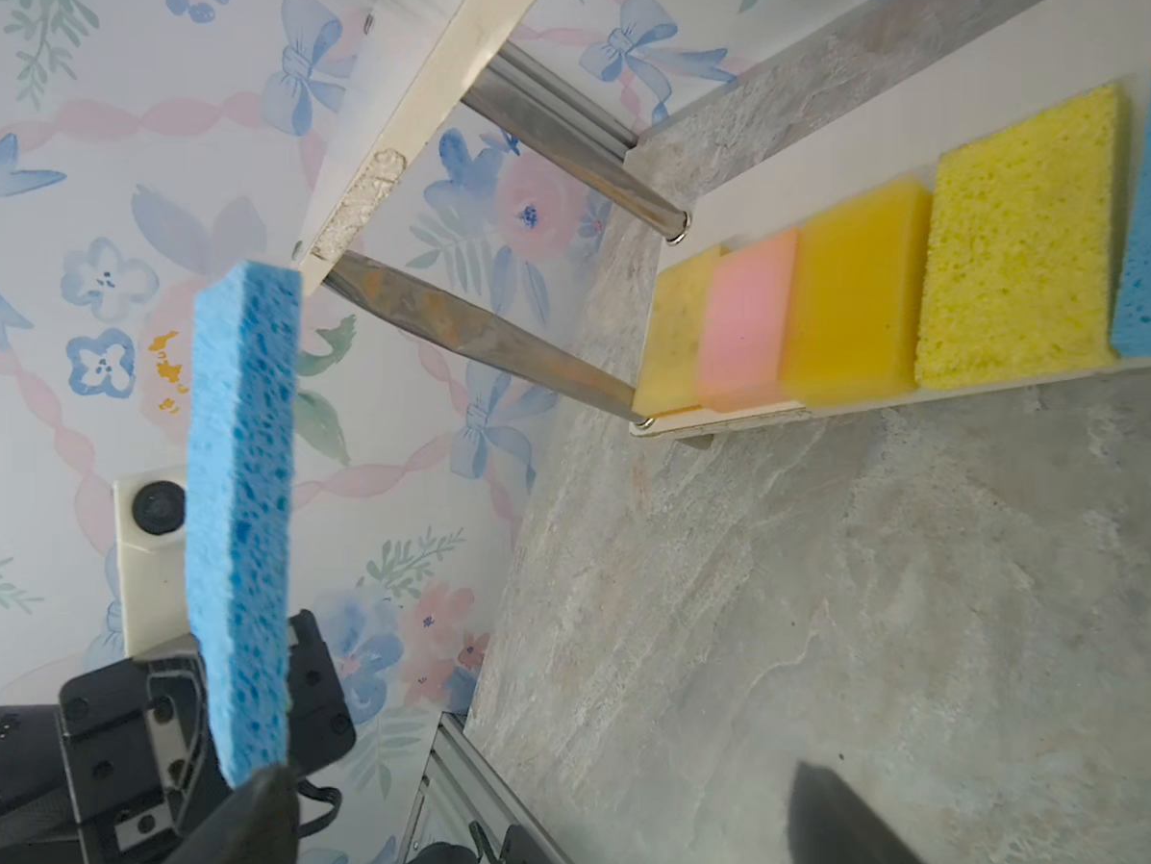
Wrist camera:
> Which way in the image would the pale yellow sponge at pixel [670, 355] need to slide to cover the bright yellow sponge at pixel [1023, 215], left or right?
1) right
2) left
1) right
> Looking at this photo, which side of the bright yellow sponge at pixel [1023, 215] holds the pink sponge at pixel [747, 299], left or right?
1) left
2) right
1) left
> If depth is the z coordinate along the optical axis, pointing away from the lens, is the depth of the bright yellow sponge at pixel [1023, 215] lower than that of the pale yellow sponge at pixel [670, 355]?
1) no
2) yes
2) yes
